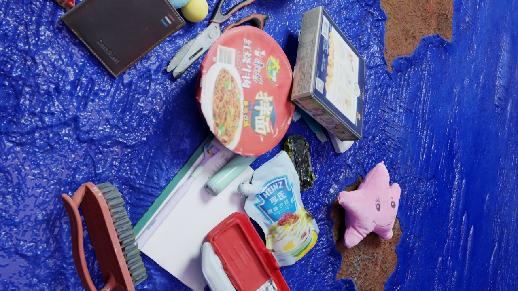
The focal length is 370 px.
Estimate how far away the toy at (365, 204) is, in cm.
75.9
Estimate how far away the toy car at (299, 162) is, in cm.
67.4
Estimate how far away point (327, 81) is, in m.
0.65
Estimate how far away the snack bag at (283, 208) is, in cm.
63.1
